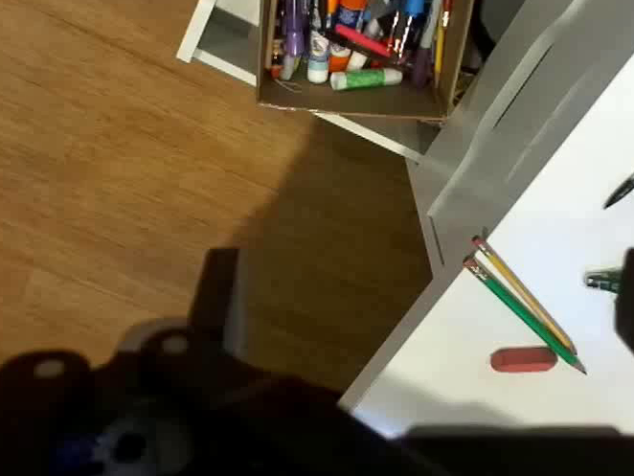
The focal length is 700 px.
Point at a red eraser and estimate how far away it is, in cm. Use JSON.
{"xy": [521, 359], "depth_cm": 64.4}
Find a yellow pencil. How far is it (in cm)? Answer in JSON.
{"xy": [479, 241], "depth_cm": 57.6}
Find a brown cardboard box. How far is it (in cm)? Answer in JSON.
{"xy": [402, 101], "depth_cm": 75.8}
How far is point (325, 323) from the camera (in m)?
1.597
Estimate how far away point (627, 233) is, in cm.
57.7
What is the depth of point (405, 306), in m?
1.567
